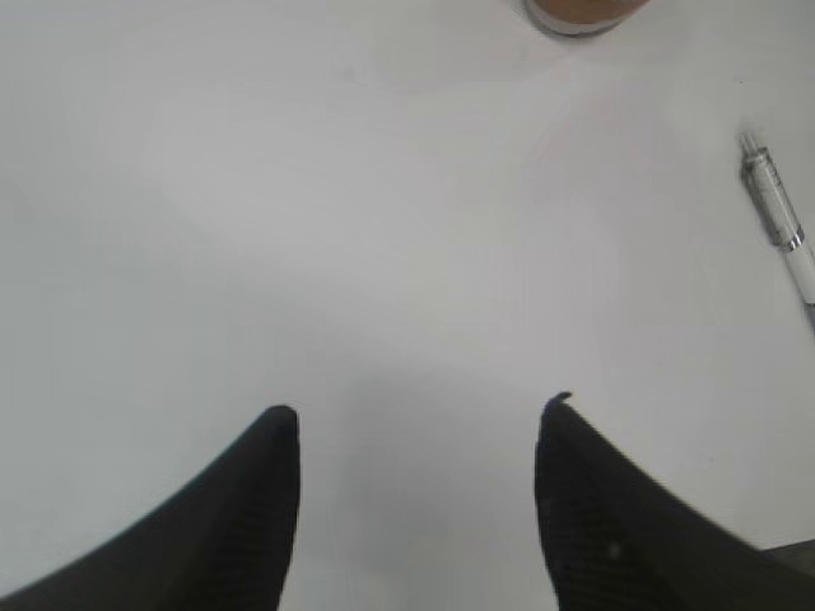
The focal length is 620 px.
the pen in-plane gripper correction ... 0.171 metres right and 0.012 metres up
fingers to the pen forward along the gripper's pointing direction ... 0.213 metres
